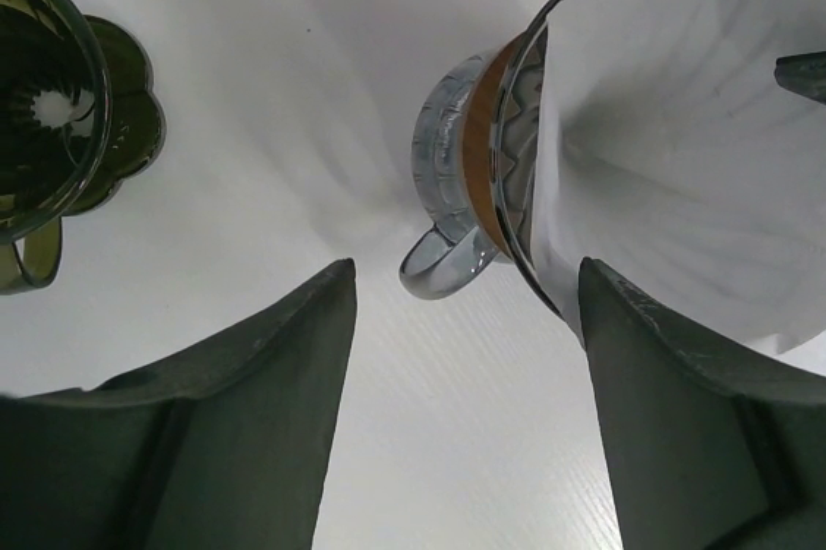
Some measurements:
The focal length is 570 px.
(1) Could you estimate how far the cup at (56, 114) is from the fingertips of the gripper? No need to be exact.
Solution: 23 cm
